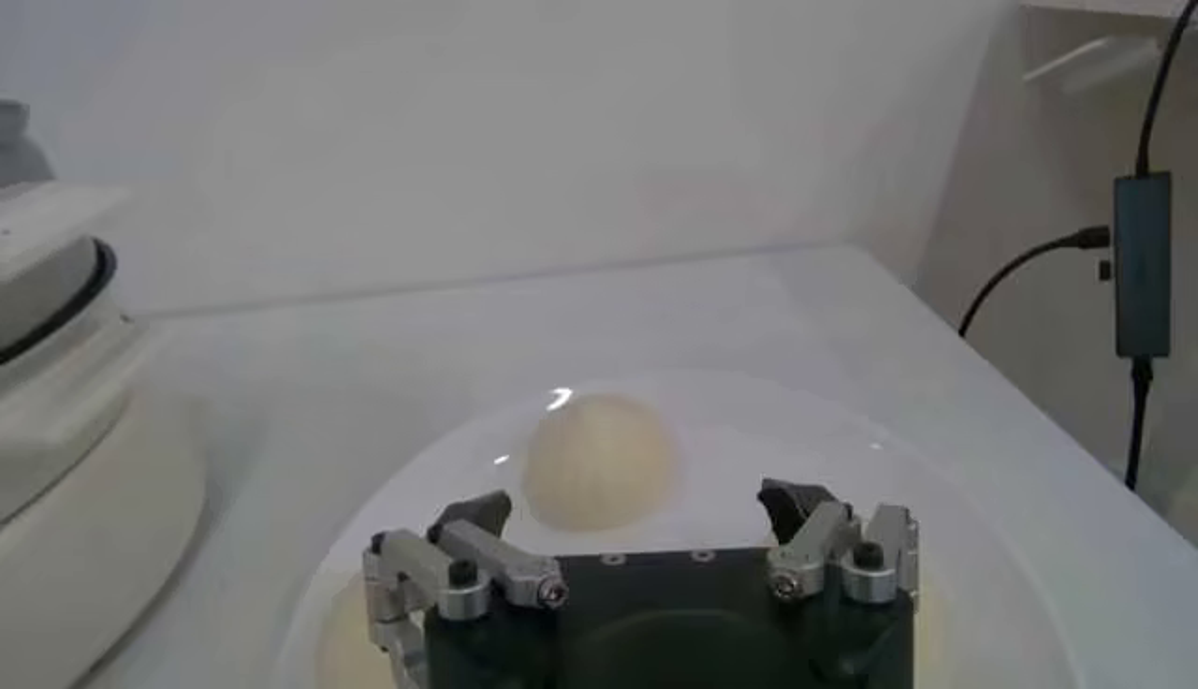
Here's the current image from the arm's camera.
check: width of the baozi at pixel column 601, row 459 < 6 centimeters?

No

